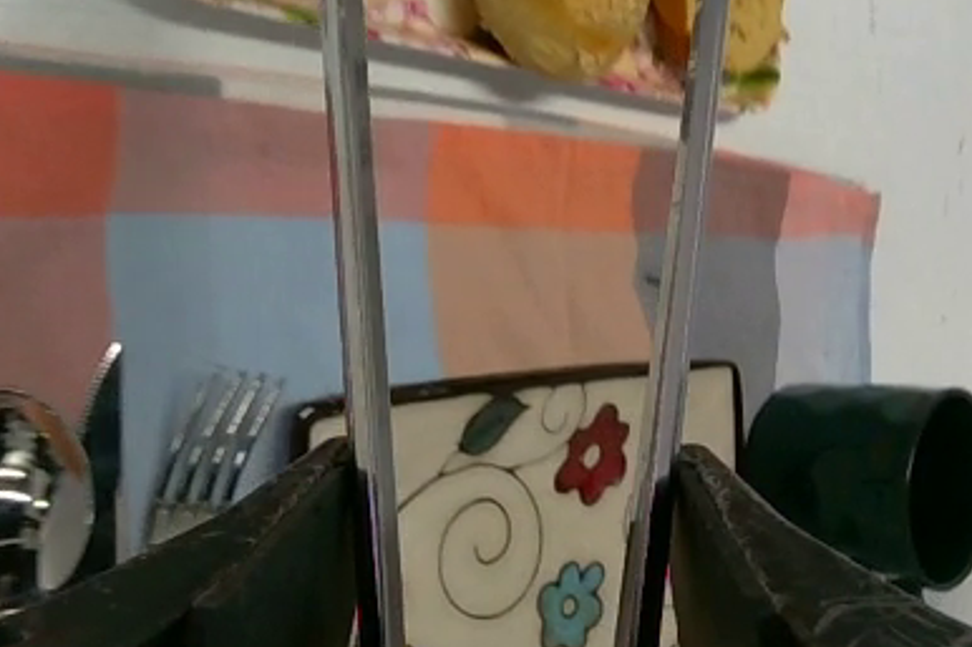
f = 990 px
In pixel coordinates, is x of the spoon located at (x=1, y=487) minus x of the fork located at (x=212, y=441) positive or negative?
Negative.
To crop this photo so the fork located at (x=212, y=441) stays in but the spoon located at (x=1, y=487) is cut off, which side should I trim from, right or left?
Left.
